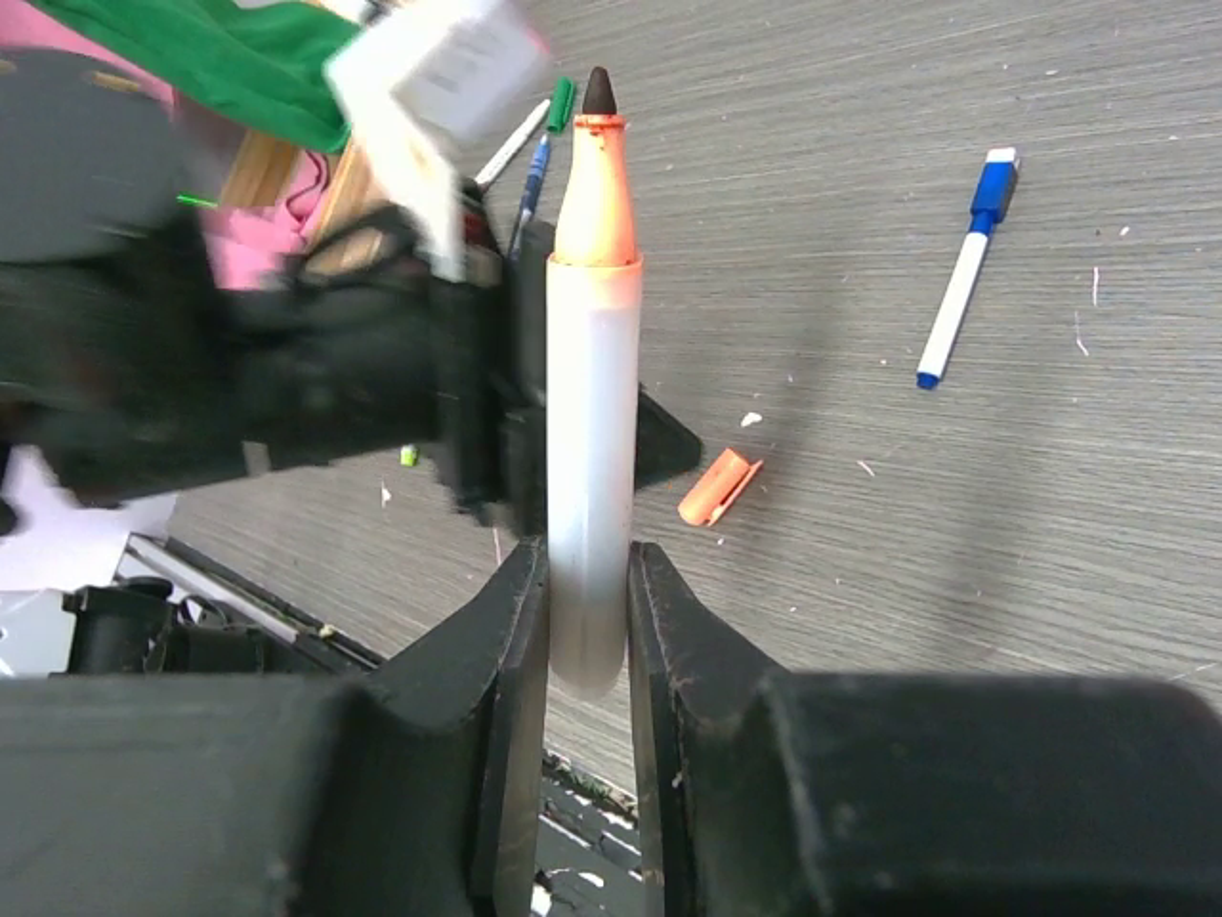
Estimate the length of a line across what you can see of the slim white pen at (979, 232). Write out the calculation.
Physical size ≈ 11.1 cm
Opposite edges: (929, 388), (1008, 147)
Size in the image = √((1008 - 929)² + (388 - 147)²) = 254 px
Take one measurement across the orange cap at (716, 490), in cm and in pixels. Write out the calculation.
Physical size ≈ 3.8 cm
Opposite edges: (690, 522), (742, 459)
Size in the image = √((742 - 690)² + (522 - 459)²) = 82 px
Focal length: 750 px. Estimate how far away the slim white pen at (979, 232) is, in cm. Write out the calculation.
Depth = focal length · physical size / size in the image = 750 · 11.1 / 254 = 32.8 cm
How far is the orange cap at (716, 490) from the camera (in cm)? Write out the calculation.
Depth = focal length · physical size / size in the image = 750 · 3.8 / 82 = 34.8 cm
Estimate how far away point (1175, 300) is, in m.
0.28
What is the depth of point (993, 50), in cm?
35.3
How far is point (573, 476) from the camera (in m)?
0.12
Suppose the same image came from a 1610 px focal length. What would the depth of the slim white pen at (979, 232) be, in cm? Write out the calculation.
Depth = focal length · physical size / size in the image = 1610 · 11.1 / 254 = 70.4 cm
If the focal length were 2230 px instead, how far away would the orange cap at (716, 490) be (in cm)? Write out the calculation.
Depth = focal length · physical size / size in the image = 2230 · 3.8 / 82 = 103.3 cm
